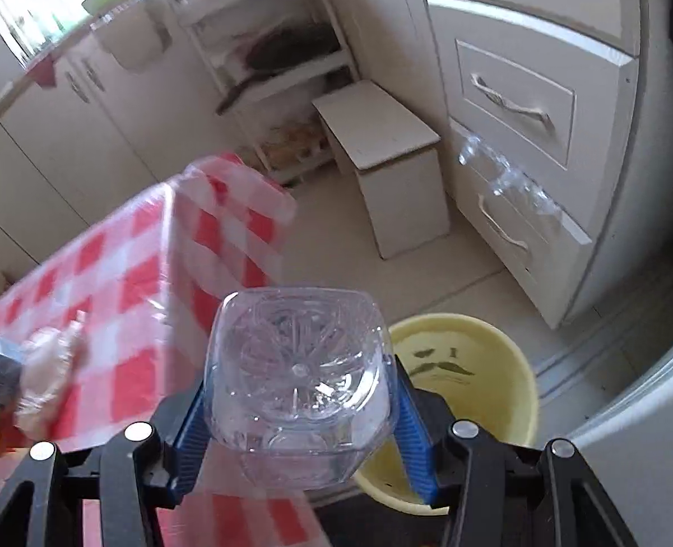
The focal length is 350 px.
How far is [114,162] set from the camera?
0.976 metres

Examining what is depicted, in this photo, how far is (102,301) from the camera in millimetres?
300

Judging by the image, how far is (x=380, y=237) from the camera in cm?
71.4

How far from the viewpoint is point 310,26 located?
79.2 centimetres

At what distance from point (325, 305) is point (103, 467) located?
78 mm

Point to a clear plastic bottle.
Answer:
(298, 381)

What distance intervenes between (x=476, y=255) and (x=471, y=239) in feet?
0.142

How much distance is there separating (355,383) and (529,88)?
0.378m

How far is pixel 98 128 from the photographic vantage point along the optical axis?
0.864 metres

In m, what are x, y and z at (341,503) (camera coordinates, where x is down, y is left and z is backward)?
(0.379, -0.017, -0.480)

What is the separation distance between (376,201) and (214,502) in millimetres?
561

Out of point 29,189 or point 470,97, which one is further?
point 29,189

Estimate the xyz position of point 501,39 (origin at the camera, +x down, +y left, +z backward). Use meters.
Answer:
(-0.262, -0.193, -0.291)

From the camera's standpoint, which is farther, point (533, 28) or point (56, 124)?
point (56, 124)

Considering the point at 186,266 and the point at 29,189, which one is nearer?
the point at 186,266

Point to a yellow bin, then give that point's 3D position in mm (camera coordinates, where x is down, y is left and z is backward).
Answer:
[487, 385], at (147, -204, -413)

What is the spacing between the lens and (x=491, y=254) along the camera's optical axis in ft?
2.270

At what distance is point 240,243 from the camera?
487 millimetres

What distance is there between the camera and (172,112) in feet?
3.067
